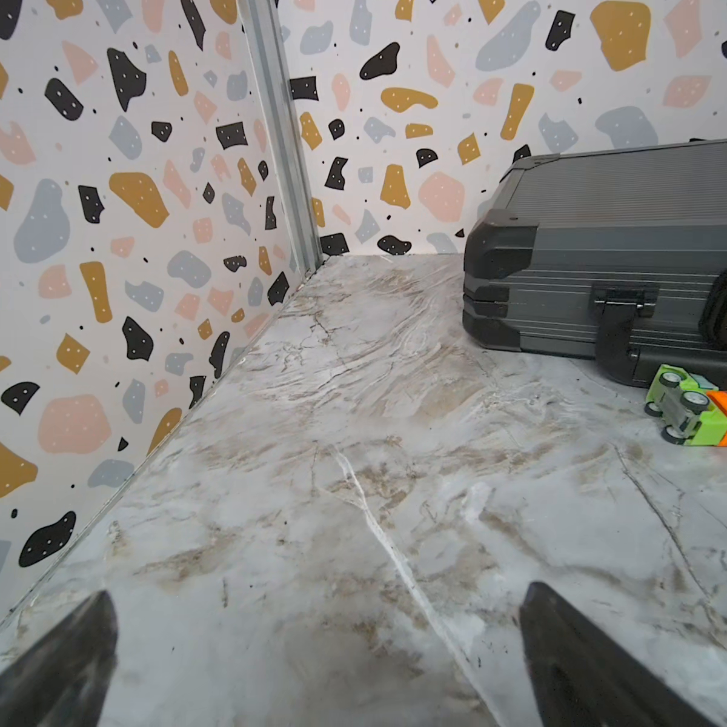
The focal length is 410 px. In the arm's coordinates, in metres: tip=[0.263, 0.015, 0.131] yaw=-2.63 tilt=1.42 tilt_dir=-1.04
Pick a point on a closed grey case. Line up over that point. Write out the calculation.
Closed grey case: pixel (698, 252)
Going straight down, the gripper lands: below the image
Error right in the image ≈ 0.231 m
Error up in the image ≈ 0.190 m
Image right, in the arm's axes = (cos(yaw), sin(yaw)) = (cos(-2.63), sin(-2.63)) = (-0.872, -0.490)
Image up, in the arm's axes = (-sin(yaw), cos(yaw)) = (0.490, -0.872)
Move = error right · image right + error up · image up = 0.231 · (-0.872, -0.490) + 0.190 · (0.490, -0.872) = (-0.108, -0.279) m
Target = tip + move = (0.263, 0.015) + (-0.108, -0.279) = (0.155, -0.264) m
Distance to move = √((-0.108)² + (-0.279)²) = 0.299 m
Lined up already (within 0.02 m)? 0.299 ≥ 0.02, so no
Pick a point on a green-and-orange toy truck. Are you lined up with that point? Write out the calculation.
Green-and-orange toy truck: pixel (698, 409)
Going straight down, the gripper lands: below the image
Error right in the image ≈ 0.210 m
Error up in the image ≈ 0.132 m
Image right, in the arm's axes = (cos(yaw), sin(yaw)) = (cos(-2.63), sin(-2.63)) = (-0.872, -0.490)
Image up, in the arm's axes = (-sin(yaw), cos(yaw)) = (0.490, -0.872)
Move = error right · image right + error up · image up = 0.210 · (-0.872, -0.490) + 0.132 · (0.490, -0.872) = (-0.118, -0.218) m
Target = tip + move = (0.263, 0.015) + (-0.118, -0.218) = (0.145, -0.203) m
Distance to move = √((-0.118)² + (-0.218)²) = 0.248 m
Lined up (within 0.02 m)? 0.248 ≥ 0.02, so no
